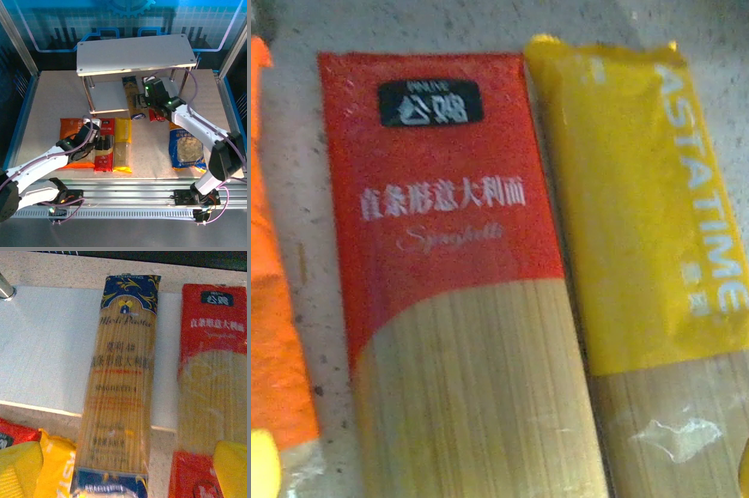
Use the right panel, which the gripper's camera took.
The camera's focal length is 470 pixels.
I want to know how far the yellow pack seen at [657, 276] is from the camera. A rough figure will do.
18cm
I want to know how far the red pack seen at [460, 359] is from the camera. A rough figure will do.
16cm
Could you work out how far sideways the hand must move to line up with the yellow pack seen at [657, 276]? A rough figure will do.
right: 6cm
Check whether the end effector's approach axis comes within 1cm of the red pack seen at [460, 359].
no
